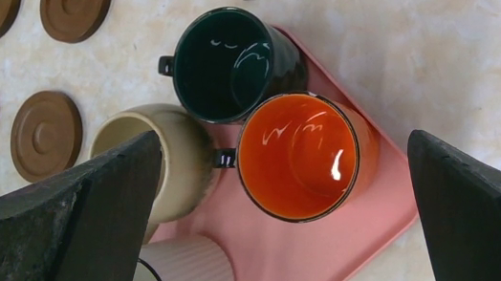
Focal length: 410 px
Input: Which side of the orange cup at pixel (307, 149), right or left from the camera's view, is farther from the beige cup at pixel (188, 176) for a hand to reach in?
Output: right
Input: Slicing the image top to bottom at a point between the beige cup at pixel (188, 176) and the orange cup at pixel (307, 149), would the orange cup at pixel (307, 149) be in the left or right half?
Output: right
